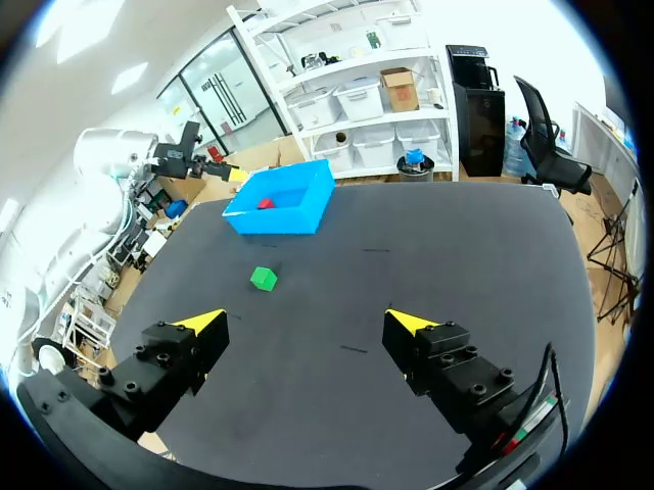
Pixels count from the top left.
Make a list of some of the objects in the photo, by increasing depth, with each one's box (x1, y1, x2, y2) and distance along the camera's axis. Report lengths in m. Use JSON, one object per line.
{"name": "green cube", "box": [250, 266, 278, 292], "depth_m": 0.351}
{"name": "blue box", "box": [223, 159, 335, 234], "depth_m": 0.534}
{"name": "cardboard box", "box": [380, 67, 419, 112], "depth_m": 0.944}
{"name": "white plastic storage bin", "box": [334, 77, 383, 121], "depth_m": 1.085}
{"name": "white plastic storage bin", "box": [287, 88, 341, 130], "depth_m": 1.253}
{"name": "black trash can", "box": [396, 156, 434, 182], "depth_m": 1.254}
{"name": "white plastic storage bin", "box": [395, 119, 440, 162], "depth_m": 1.256}
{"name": "white plastic storage bin", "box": [353, 124, 395, 167], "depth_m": 1.362}
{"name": "white plastic storage bin", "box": [314, 132, 354, 174], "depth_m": 1.527}
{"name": "cardboard box", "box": [157, 177, 205, 203], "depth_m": 3.060}

